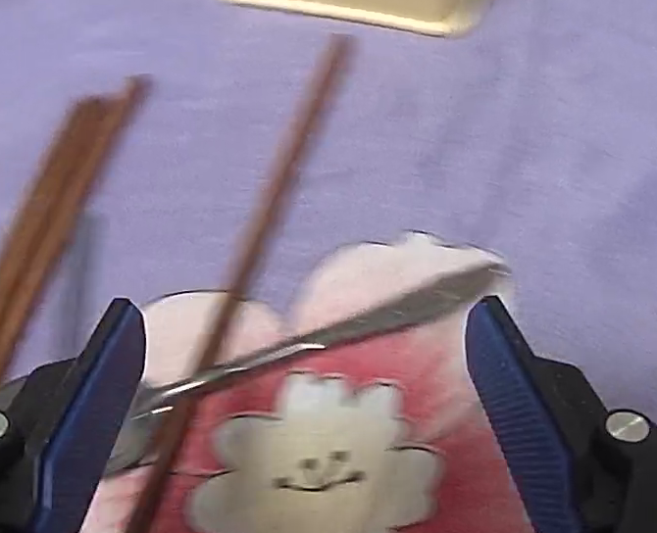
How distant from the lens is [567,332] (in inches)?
6.50

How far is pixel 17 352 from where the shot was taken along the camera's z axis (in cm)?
17.9

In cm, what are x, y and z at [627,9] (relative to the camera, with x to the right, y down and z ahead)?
(14.8, -11.8, 24.8)

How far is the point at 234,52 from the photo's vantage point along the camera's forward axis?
0.260 metres

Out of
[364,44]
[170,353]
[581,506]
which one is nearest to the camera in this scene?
[581,506]

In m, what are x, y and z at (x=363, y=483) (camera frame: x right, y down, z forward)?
(0.009, 0.056, 0.149)

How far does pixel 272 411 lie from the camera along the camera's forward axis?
0.163 metres

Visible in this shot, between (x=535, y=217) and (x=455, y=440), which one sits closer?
(x=455, y=440)

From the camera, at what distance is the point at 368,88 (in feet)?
0.767

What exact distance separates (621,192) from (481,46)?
0.309 feet

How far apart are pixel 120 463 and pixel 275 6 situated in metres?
0.221

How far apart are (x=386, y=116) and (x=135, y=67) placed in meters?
0.125

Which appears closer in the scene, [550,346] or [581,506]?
[581,506]

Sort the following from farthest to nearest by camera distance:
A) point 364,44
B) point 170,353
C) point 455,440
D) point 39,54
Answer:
point 39,54
point 364,44
point 170,353
point 455,440

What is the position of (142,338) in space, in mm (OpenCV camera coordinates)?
(-37, 15, 116)

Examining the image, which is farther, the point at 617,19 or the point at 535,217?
the point at 617,19

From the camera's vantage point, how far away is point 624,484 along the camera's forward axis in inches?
2.83

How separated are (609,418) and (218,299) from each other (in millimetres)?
130

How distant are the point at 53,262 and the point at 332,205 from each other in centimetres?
10.1

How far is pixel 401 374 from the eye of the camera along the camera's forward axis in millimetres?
165

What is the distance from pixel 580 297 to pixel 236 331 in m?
0.103

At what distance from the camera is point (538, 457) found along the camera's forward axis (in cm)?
8.4

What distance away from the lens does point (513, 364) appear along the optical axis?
97 mm
